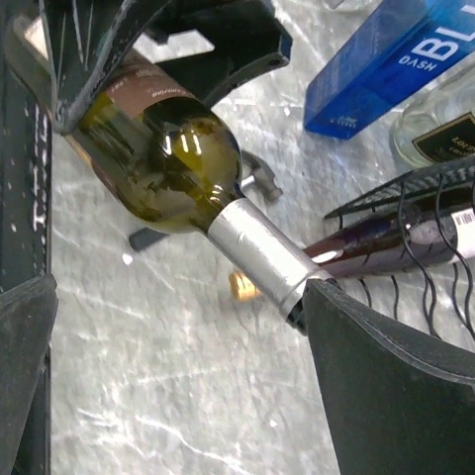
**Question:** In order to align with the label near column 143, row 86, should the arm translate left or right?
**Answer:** To line up with the label near column 143, row 86, the gripper must shift left.

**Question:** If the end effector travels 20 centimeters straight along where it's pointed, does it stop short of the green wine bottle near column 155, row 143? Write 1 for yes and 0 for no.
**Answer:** 0

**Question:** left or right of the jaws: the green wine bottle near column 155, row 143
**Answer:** With the gripper as reference, the green wine bottle near column 155, row 143 sits to the left.

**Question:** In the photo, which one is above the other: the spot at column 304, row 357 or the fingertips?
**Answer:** The fingertips appear above the spot at column 304, row 357 in the photo.

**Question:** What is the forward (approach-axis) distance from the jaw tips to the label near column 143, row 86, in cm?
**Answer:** The approach-axis offset between the TCP and the label near column 143, row 86 is 12.8 centimeters.

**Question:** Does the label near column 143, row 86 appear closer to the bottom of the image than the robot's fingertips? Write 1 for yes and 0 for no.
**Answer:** 0.

